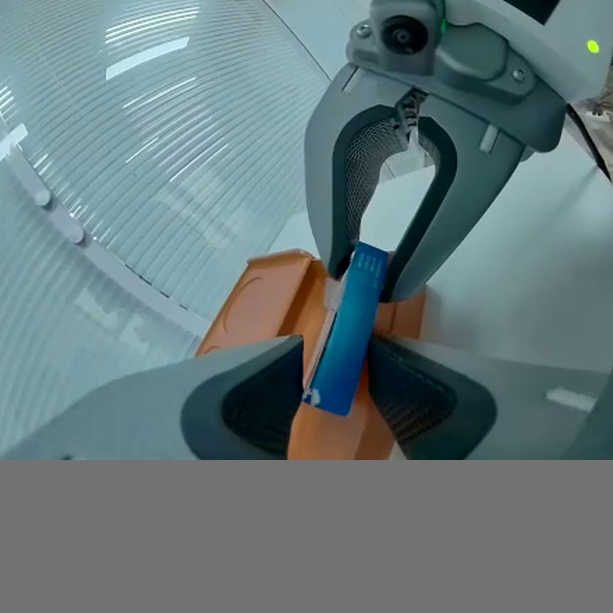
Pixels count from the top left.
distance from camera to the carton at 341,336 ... 74mm.
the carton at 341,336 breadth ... 15mm.
